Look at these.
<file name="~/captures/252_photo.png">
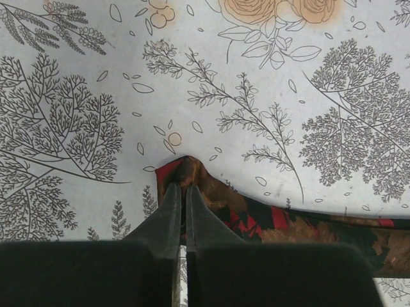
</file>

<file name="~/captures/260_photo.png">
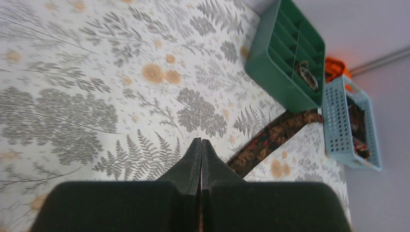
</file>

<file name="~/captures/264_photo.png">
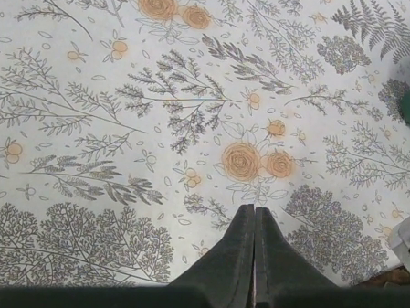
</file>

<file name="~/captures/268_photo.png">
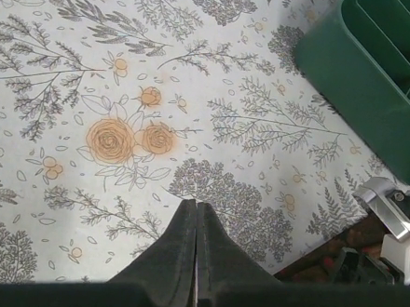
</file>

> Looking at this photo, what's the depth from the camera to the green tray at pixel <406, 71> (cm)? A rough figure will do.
About 41 centimetres.
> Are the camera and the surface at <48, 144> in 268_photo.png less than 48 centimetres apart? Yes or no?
Yes.
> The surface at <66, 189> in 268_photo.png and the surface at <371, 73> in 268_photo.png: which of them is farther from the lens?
The surface at <371, 73> in 268_photo.png.
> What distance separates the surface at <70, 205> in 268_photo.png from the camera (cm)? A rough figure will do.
About 30 centimetres.
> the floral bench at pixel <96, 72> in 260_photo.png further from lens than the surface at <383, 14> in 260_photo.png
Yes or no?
No.
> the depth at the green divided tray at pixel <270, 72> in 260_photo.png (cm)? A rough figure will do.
About 50 centimetres.
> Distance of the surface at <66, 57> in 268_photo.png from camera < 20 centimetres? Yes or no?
No.
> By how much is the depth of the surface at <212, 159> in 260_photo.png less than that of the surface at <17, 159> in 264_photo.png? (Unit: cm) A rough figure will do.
23 centimetres.
